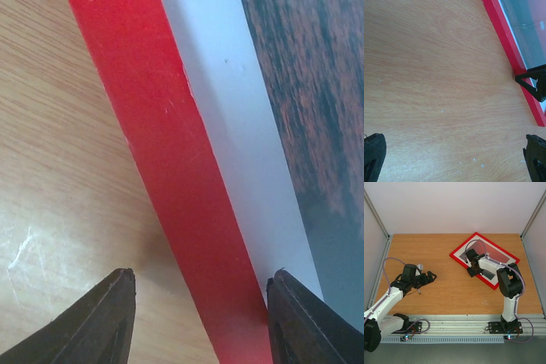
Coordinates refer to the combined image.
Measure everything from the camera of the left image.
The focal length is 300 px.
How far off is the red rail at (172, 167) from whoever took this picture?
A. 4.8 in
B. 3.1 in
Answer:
B
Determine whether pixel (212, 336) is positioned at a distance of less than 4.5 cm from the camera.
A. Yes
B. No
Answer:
B
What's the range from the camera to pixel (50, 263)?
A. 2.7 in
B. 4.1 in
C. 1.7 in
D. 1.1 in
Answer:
B
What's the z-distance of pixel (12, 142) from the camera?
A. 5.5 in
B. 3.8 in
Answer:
B
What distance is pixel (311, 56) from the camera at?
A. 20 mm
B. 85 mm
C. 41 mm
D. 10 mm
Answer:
B
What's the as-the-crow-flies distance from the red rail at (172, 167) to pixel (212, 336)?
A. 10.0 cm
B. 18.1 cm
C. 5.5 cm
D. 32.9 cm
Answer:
C
